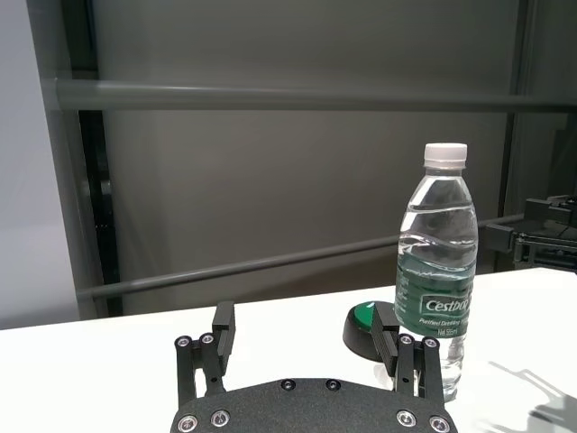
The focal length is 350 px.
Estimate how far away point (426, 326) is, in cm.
28.8
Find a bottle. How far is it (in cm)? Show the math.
Pixel: (439, 236)
Endpoints: (398, 267), (473, 274)
Span in pixels = √((473 − 398)² + (274 − 267)²) = 75 px
Physical span ≈ 5.8 cm
Depth = focal length × physical span / span in pixels = 350 × 5.8 / 75 = 27.1 cm
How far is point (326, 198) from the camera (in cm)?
98.1
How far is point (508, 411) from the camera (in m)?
0.297
